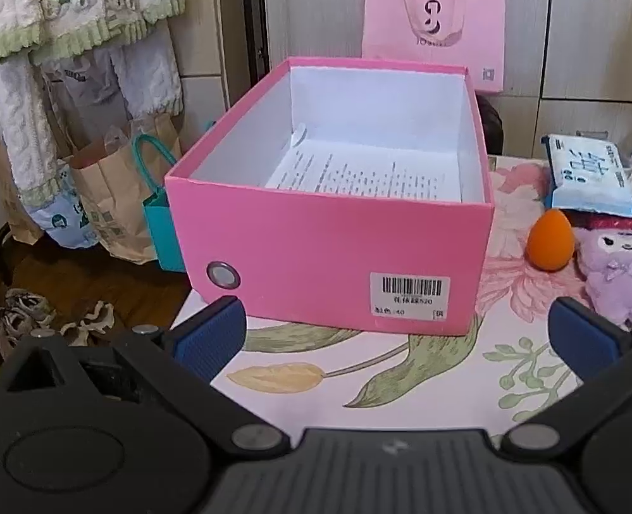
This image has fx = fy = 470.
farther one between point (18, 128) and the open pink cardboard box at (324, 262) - point (18, 128)
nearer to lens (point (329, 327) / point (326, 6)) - point (329, 327)
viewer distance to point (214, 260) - 12.5 inches
